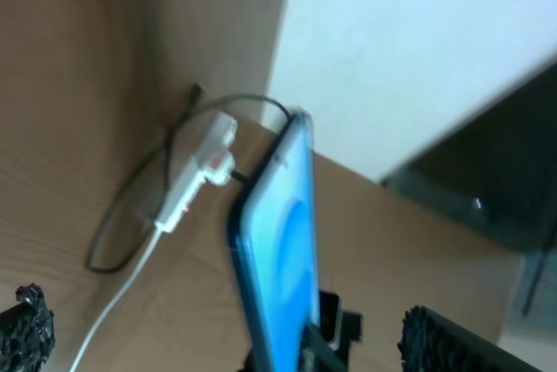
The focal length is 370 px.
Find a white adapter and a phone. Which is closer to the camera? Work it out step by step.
White adapter: pixel (209, 165), depth ≈ 55.3 cm
Phone: pixel (272, 227), depth ≈ 13.2 cm
Depths: 13.2 < 55.3
Closer: phone
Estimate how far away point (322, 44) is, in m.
0.637
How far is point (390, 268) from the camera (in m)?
0.949
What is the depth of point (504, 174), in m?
0.927
